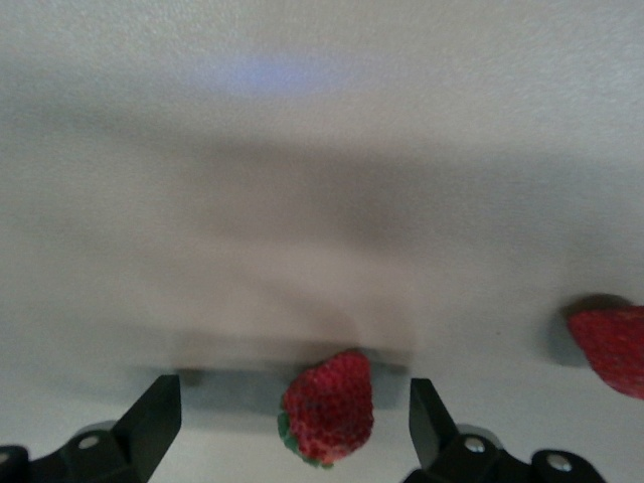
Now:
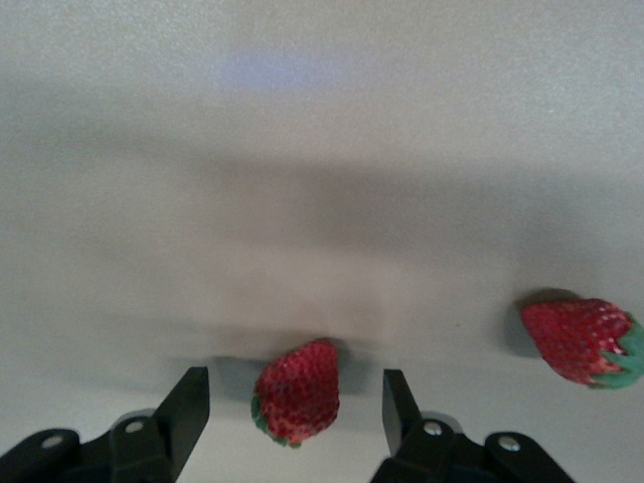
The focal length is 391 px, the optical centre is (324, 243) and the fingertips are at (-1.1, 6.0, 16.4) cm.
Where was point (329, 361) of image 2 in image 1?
[363, 375]
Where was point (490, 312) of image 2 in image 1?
[534, 319]
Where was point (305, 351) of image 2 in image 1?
[336, 364]
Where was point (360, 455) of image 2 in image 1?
[389, 468]
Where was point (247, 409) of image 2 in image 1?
[269, 424]
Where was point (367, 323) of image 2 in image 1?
[401, 332]
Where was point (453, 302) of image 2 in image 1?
[494, 309]
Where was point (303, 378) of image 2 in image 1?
[336, 394]
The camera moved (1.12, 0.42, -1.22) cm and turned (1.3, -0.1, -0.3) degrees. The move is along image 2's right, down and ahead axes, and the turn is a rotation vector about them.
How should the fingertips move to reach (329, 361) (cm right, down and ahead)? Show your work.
In image 1: (363, 375)
Lens distortion: small
With the camera's turn undone = (363, 375) rotated by (-1.3, 0.1, 0.3) degrees = (363, 385)
Parallax in x = 363 - 329 = 34 px
Pixels from centre = 363 - 324 = 39 px
Depth = (focal length * move right - pixels from centre * move ahead) / parallax = (391 * 1.12 - 39 * (-1.22)) / 34 = (437.92 - (-47.58)) / 34 = 485.5 / 34 = 14.3 cm
Right of the camera = (x - centre x) * depth / focal length = (329 - 324) * 14.3 / 391 = 0.2 cm
Down from the camera = (y - centre y) * depth / focal length = (361 - 243) * 14.3 / 391 = 4.3 cm
Offset = (right, down, depth) - fingertips = (0.2, 4.3, 14.3) - (-1.1, 6.0, 16.4) = (1.3, -1.7, -2.1) cm
Is that point where the fingertips would close? no
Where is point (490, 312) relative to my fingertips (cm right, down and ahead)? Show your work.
In image 1: (534, 319)
Lens distortion: small
With the camera's turn undone = (534, 319) rotated by (-1.3, 0.1, 0.3) degrees = (535, 329)
Parallax in x = 535 - 490 = 45 px
Pixels from centre = 535 - 324 = 211 px
Depth = (focal length * move right - pixels from centre * move ahead) / parallax = (391 * 1.12 - 211 * (-1.22)) / 45 = (437.92 - (-257.42)) / 45 = 695.34 / 45 = 15.5 cm
Right of the camera = (x - centre x) * depth / focal length = (490 - 324) * 15.5 / 391 = 6.6 cm
Down from the camera = (y - centre y) * depth / focal length = (312 - 243) * 15.5 / 391 = 2.7 cm
Offset = (right, down, depth) - fingertips = (6.6, 2.7, 15.5) - (-1.1, 6.0, 16.4) = (7.7, -3.3, -0.9) cm
Is that point where the fingertips would close? no
